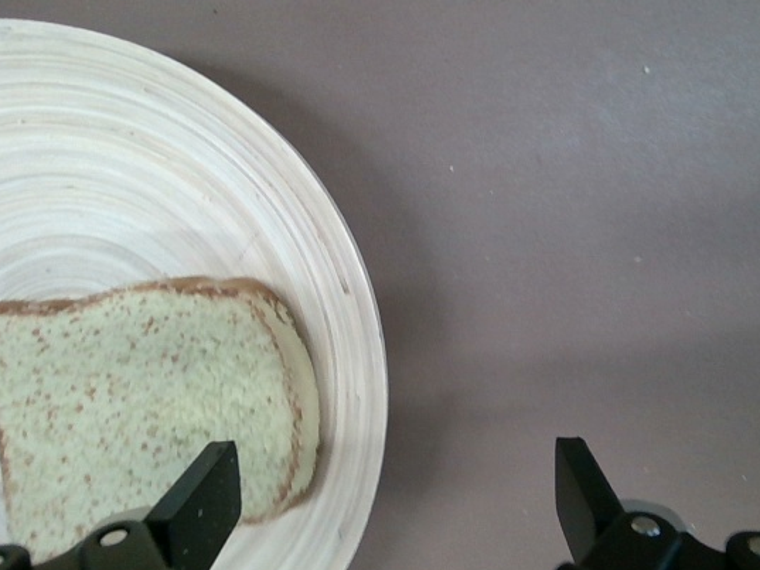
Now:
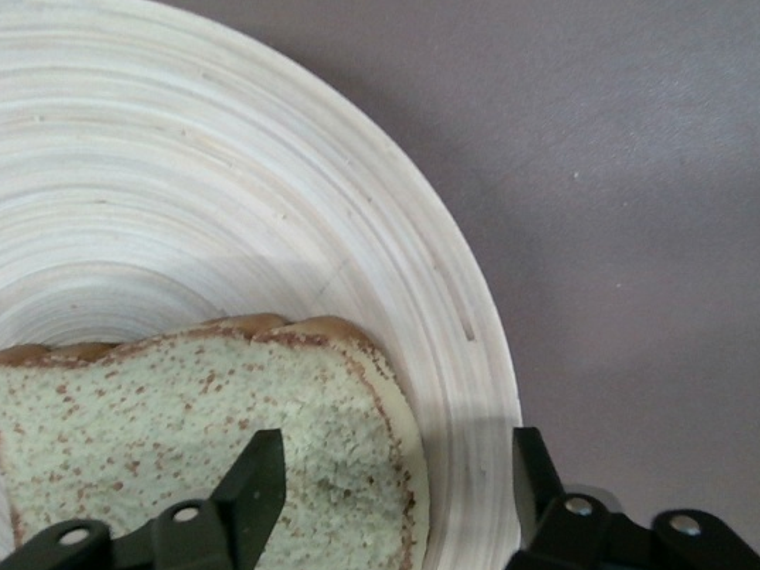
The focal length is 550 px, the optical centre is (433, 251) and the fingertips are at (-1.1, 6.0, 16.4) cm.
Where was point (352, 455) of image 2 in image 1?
[255, 381]
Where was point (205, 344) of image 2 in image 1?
[147, 296]
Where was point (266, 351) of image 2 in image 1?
[192, 301]
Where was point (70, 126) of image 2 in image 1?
[45, 128]
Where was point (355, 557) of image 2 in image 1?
[257, 460]
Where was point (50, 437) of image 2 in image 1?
[26, 370]
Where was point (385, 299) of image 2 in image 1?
[286, 262]
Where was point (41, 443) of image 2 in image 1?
[20, 374]
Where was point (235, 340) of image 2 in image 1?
[169, 293]
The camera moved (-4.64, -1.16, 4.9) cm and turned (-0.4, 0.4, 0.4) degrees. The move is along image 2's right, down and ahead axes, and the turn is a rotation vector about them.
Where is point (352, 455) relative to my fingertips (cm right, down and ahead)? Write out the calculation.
Same point in image 1: (255, 381)
Lens distortion: small
With the camera's turn undone = (255, 381) rotated by (0.4, -0.4, -0.4) degrees = (252, 378)
Disparity in x = 252 - 352 = -100 px
Pixels from centre = 252 - 433 = -181 px
Depth = (focal length * move right - pixels from centre * move ahead) / disparity = (550 * (-4.64) - (-181) * 4.9) / (-100) = (-2552 - (-886.9)) / (-100) = -1665.1 / (-100) = 16.7 cm
Right of the camera = (x - centre x) * depth / focal length = (352 - 433) * 16.7 / 550 = -2.5 cm
Down from the camera = (y - centre y) * depth / focal length = (455 - 251) * 16.7 / 550 = 6.2 cm
From the fingertips = (right, down, depth) - fingertips = (-2.5, 6.2, 16.7) - (-1.1, 6.0, 16.4) = (-1.4, 0.2, 0.3) cm
Between the fingers? yes
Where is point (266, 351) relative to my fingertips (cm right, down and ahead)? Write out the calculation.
Same point in image 1: (192, 301)
Lens distortion: small
With the camera's turn undone = (192, 301) rotated by (0.4, -0.4, -0.4) degrees = (188, 299)
Disparity in x = 188 - 266 = -78 px
Pixels from centre = 188 - 433 = -245 px
Depth = (focal length * move right - pixels from centre * move ahead) / disparity = (550 * (-4.64) - (-245) * 4.9) / (-78) = (-2552 - (-1200.5)) / (-78) = -1351.5 / (-78) = 17.3 cm
Right of the camera = (x - centre x) * depth / focal length = (266 - 433) * 17.3 / 550 = -5.3 cm
Down from the camera = (y - centre y) * depth / focal length = (351 - 251) * 17.3 / 550 = 3.1 cm
From the fingertips = (right, down, depth) - fingertips = (-5.3, 3.1, 17.3) - (-1.1, 6.0, 16.4) = (-4.2, -2.9, 0.9) cm
Between the fingers? no
